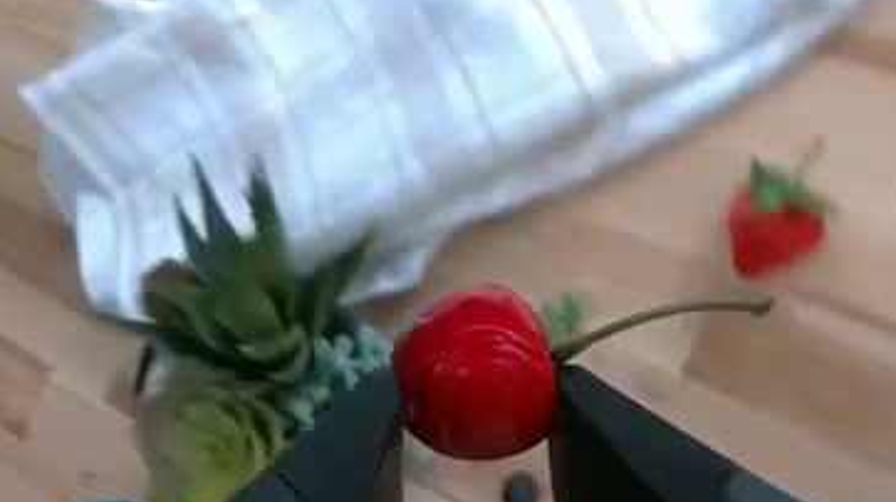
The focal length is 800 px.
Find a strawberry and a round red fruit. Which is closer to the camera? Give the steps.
Strawberry: at (771, 226), depth: about 28.3 cm
Round red fruit: at (471, 377), depth: about 9.8 cm
Compare the depths: 9.8 < 28.3
Answer: round red fruit
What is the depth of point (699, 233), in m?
0.315
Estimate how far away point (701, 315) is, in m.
0.311
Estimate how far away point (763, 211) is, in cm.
28.3
